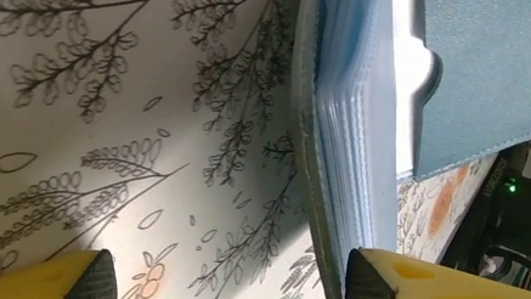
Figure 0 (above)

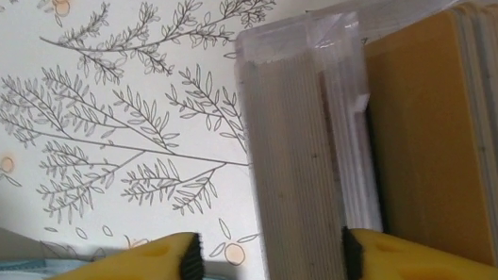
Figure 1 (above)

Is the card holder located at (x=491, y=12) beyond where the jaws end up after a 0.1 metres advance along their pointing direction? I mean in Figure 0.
nope
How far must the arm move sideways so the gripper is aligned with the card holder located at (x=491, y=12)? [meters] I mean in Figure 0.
0.079 metres to the right
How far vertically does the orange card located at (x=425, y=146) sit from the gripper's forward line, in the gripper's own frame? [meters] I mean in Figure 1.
0.029 metres up
